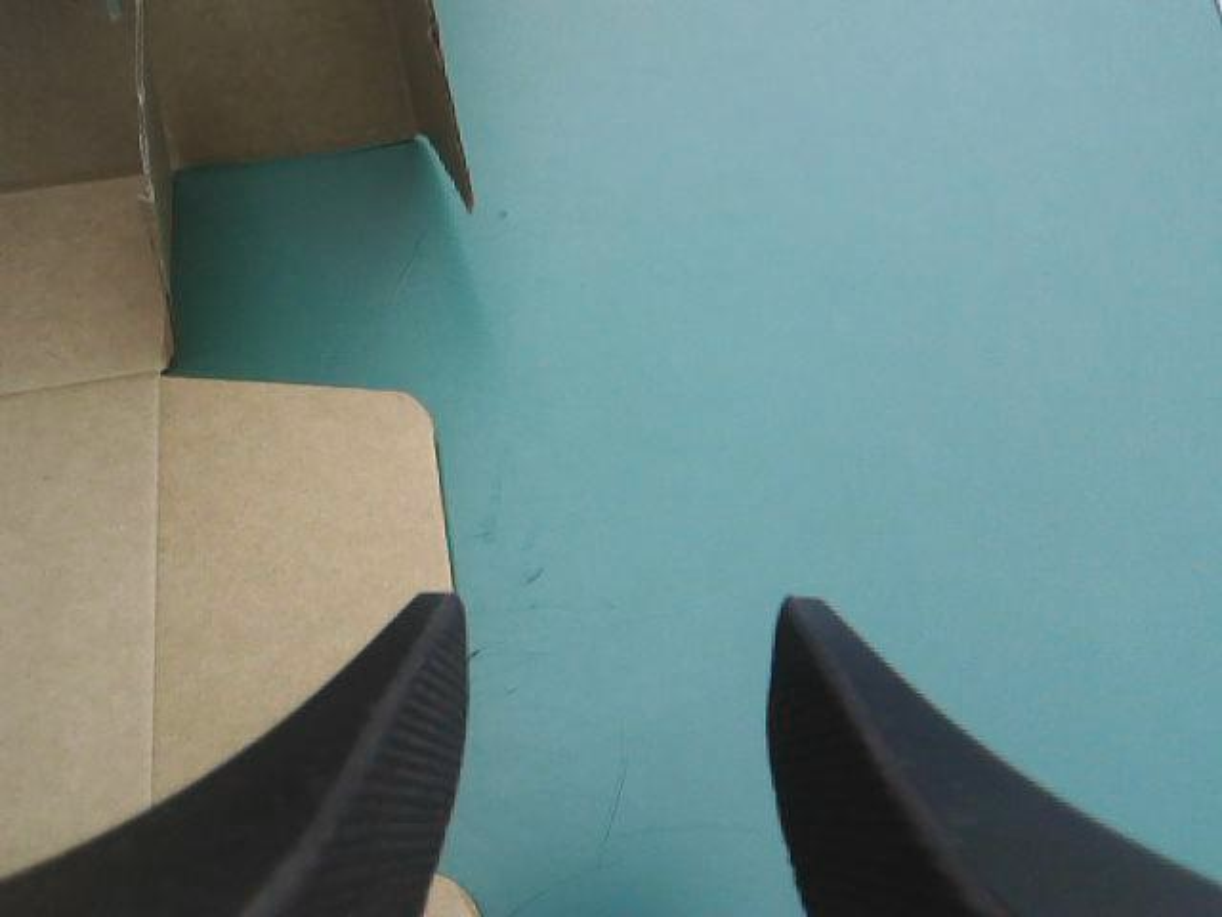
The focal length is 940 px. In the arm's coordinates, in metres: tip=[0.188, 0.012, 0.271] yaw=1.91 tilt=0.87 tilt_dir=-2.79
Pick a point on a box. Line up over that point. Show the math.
Box: pixel (210, 539)
Where the gripper would land: (616, 822)
Gap right in the picture ≈ -0.139 m
Gap up in the picture ≈ 0.085 m
Picture right, in the arm's axes = (cos(yaw), sin(yaw)) = (cos(1.91), sin(1.91)) = (-0.333, 0.943)
Picture up, in the arm's axes = (-sin(yaw), cos(yaw)) = (-0.943, -0.333)
Move = gap right · picture right + gap up · picture up = -0.139 · (-0.333, 0.943) + 0.085 · (-0.943, -0.333) = (-0.034, -0.159) m
Goal = tip + move = (0.188, 0.012) + (-0.034, -0.159) = (0.154, -0.147) m
Distance to move = √((-0.034)² + (-0.159)²) = 0.163 m
Lined up before the move (within 0.02 m)? 0.163 ≥ 0.02, so no
